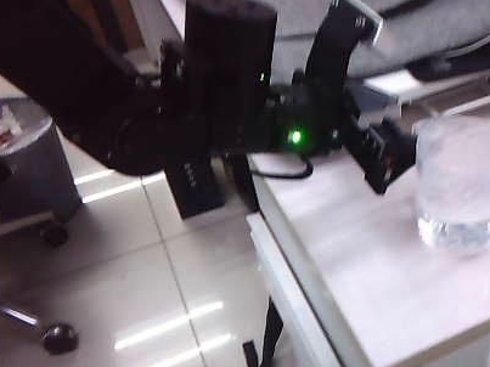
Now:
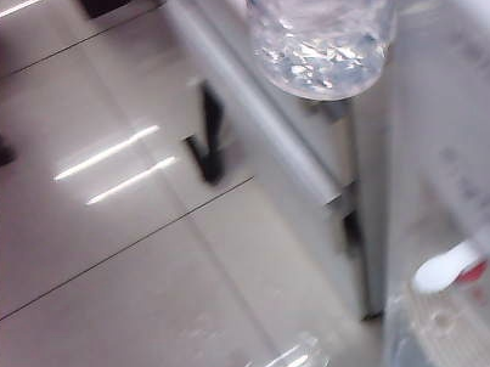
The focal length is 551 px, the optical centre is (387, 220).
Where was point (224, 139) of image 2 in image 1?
[280, 348]
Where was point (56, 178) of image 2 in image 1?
out of view
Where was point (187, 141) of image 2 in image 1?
[244, 347]
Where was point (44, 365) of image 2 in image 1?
out of view
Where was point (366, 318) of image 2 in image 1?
out of view
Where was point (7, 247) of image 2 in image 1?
out of view
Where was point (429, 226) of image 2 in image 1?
out of view
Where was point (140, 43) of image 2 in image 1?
[222, 245]
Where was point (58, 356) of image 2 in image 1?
out of view
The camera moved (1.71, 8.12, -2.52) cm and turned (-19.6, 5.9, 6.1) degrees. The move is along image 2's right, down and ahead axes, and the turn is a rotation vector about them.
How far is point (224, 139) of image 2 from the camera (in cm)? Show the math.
Match in image 1: (280, 348)
Lens distortion: small
With the camera's turn undone = (280, 348) rotated by (19.6, -5.9, -6.1) degrees = (227, 172)
Disparity in y = 172 - 139 = 33 px
Pixels from centre = 172 - 220 = -48 px
Depth = (focal length * move down - pixels from centre * move ahead) / disparity = (551 * 8.12 - (-48) * (-2.52)) / 33 = (4474.12 - 120.96) / 33 = 4353.16 / 33 = 131.9 cm
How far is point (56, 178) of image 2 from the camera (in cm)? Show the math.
Match in image 1: out of view, so can't triangulate
Depth by eye ~ 127.8 cm
